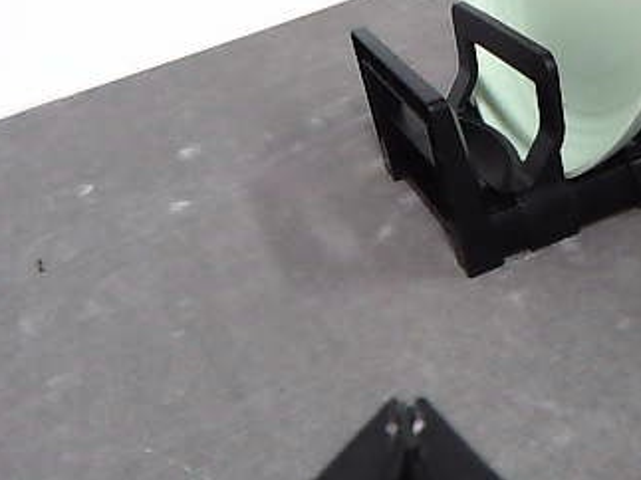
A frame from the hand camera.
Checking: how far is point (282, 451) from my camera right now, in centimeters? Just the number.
31.3
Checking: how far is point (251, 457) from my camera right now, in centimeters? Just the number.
31.6
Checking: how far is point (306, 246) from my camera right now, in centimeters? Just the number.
42.8
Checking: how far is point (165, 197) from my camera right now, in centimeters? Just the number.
51.6
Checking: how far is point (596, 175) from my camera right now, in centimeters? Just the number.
37.0
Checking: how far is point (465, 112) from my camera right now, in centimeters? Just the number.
44.0
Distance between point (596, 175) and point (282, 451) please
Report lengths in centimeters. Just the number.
17.3
